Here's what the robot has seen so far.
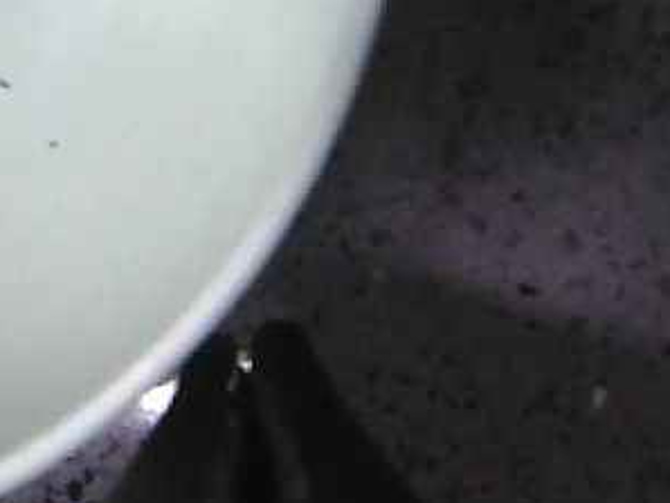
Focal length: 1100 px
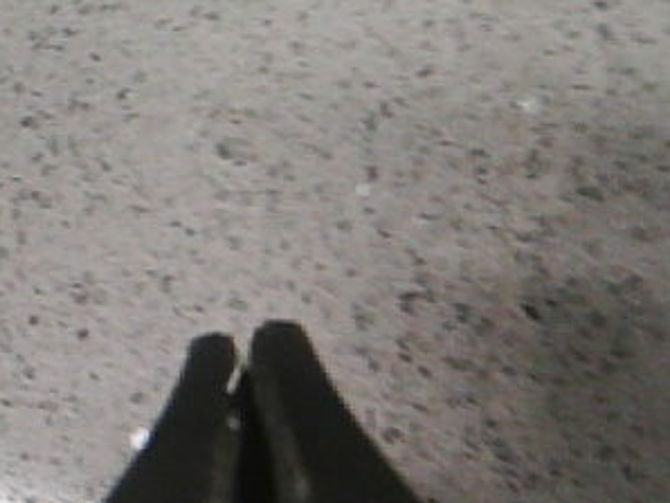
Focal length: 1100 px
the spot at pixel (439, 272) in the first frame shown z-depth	152mm
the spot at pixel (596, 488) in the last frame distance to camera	204mm
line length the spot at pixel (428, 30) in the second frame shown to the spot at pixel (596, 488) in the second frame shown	89mm
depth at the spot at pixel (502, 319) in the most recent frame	209mm
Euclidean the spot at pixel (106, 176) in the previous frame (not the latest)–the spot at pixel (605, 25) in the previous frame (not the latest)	70mm
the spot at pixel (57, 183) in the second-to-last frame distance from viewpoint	152mm
